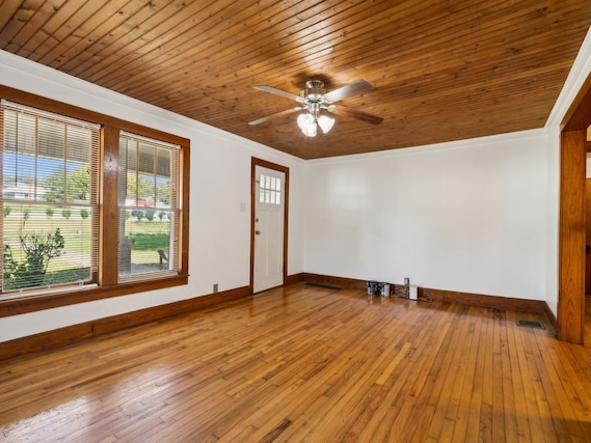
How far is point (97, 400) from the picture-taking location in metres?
2.14

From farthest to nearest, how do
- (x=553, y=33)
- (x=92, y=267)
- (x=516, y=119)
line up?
(x=516, y=119)
(x=92, y=267)
(x=553, y=33)

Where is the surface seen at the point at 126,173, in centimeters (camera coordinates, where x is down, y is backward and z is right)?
(-57, -363, -201)

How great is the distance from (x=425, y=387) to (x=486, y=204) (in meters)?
3.47

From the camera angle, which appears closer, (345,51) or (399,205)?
(345,51)

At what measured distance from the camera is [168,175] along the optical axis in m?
4.10

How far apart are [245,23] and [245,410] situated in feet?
8.76

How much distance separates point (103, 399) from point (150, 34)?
2688 millimetres

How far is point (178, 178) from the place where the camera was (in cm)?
419

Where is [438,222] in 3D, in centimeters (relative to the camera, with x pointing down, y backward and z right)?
(2, -520, 241)

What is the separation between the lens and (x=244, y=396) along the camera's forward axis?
2232 millimetres

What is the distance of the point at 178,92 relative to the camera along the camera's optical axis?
3.38 meters

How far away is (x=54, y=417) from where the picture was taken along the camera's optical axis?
77.1 inches

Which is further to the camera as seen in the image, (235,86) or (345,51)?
(235,86)

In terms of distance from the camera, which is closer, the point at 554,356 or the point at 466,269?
the point at 554,356

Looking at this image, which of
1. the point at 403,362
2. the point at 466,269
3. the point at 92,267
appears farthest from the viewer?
the point at 466,269

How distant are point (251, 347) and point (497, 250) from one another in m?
3.96

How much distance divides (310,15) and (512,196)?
13.8 feet

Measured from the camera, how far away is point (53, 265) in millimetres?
3051

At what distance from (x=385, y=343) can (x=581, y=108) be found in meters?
2.87

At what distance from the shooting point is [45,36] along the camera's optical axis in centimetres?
239

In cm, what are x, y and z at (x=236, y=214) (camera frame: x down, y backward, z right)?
(-12, -504, -97)

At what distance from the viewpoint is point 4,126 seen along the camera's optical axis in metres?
2.73
